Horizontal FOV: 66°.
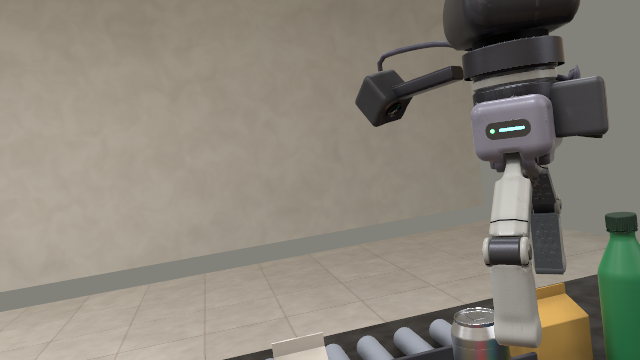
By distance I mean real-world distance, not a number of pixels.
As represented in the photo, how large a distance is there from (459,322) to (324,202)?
251.37 inches

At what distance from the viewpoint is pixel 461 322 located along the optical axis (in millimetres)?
526

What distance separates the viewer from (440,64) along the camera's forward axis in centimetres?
724.1

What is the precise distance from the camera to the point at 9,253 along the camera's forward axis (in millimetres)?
6024

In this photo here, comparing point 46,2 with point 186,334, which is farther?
point 46,2

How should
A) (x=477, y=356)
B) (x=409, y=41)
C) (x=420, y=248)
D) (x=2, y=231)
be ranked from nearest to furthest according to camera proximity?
(x=477, y=356), (x=420, y=248), (x=2, y=231), (x=409, y=41)

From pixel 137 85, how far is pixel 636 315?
6489 millimetres

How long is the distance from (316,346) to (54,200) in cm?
652.6

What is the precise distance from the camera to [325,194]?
6.910 meters

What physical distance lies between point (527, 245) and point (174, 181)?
21.518 ft

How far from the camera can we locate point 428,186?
7.264 metres

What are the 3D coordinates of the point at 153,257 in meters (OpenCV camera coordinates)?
(-2.181, 1.015, 6.411)

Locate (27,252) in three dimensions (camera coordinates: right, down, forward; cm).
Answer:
(-362.7, 89.9, 607.0)

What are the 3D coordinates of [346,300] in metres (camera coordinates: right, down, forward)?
(0.209, 0.951, 3.862)

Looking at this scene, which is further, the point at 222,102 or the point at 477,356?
the point at 222,102

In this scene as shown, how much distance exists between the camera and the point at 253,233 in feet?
21.976

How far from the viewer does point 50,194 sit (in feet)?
20.033

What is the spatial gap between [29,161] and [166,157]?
5.311 feet

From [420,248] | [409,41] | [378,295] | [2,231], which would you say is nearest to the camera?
[378,295]

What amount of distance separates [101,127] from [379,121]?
21.594 feet

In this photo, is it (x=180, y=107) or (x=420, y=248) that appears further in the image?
(x=180, y=107)

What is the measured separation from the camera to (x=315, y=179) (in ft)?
22.539

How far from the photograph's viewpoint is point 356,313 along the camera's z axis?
3.539m
